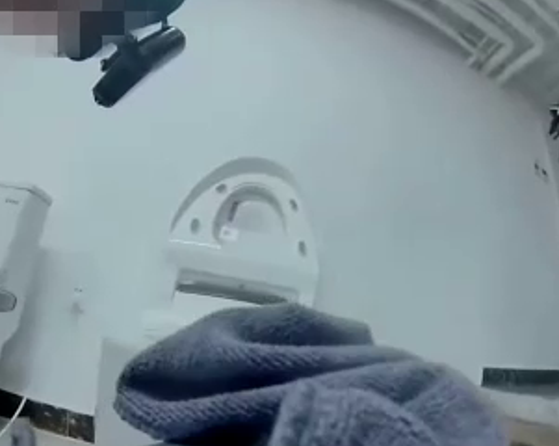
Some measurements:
Which is nearer to the camera, would you say: pixel (478, 131) or pixel (149, 296)? Tell me briefly. Pixel (149, 296) is nearer the lens.
Which is nearer to the camera, would you say: pixel (390, 84) or pixel (101, 127)? Tell me briefly. Pixel (101, 127) is nearer the lens.
How far does pixel (377, 77) lie from the point of view of this shot, in m? Tell me briefly. Somewhere near 1.45 metres.
How much distance lies between pixel (101, 127) and pixel (515, 222), point to point, in m? Tell me briefly. About 2.09 metres apart.
How far apart, point to point, are pixel (283, 56) and pixel (478, 131), in m? Tell me briefly. I'd say 1.23 metres.
